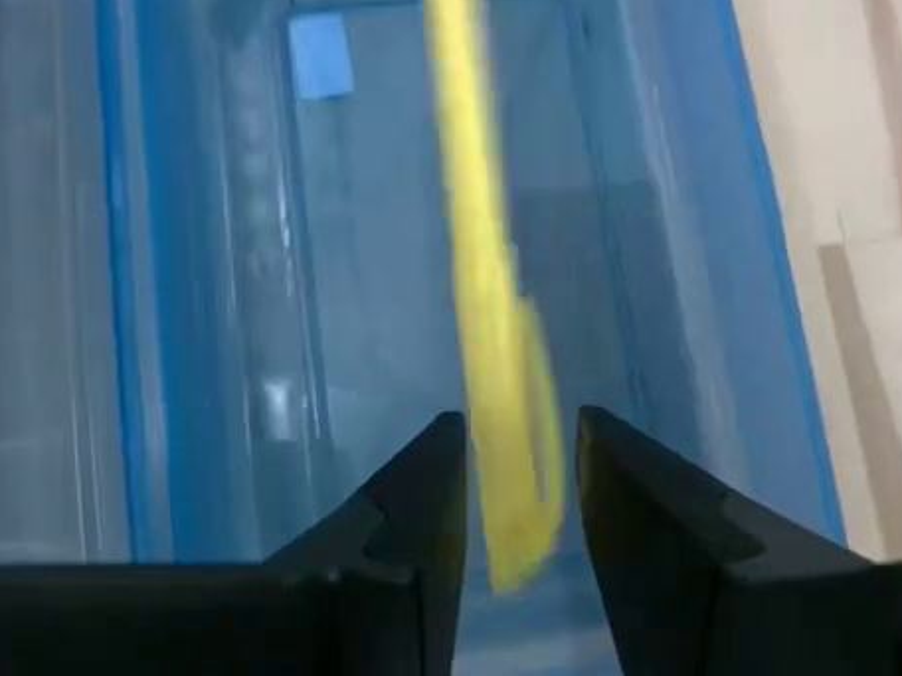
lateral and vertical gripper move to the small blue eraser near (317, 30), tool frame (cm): 5 left / 7 up
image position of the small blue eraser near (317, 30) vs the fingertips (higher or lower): higher
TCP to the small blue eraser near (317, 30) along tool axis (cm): 11
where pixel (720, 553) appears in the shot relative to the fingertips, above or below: below
